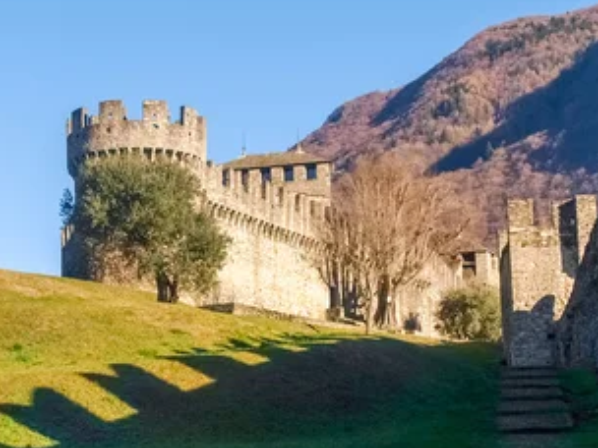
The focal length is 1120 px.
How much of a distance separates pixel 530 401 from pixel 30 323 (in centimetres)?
1501

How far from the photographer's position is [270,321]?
150 feet

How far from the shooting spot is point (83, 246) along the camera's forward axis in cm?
5685

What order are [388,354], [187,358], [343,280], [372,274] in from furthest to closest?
1. [343,280]
2. [372,274]
3. [388,354]
4. [187,358]

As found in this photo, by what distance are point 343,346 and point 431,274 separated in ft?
127

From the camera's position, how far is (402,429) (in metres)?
20.3

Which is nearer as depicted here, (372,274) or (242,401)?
(242,401)

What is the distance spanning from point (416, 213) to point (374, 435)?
38.2 m

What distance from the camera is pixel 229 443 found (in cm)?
1953

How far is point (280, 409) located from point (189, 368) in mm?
3585

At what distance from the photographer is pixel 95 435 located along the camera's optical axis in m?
20.1

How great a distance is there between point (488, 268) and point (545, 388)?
171 ft

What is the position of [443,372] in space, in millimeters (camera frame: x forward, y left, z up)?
(33077, -4240, -4359)

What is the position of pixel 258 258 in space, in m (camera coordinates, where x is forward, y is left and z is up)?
(66.94, 2.42, -2.06)

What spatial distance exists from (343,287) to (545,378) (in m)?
44.4

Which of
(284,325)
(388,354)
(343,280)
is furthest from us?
(343,280)

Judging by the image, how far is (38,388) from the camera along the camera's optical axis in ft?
73.9

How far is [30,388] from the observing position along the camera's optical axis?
22478 millimetres

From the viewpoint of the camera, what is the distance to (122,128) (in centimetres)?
6073

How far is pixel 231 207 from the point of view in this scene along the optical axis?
63.7 metres

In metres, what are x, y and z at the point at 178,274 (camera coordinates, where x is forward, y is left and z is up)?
(49.96, 5.41, -2.24)

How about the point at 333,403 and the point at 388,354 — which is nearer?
the point at 333,403

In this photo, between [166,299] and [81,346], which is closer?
[81,346]
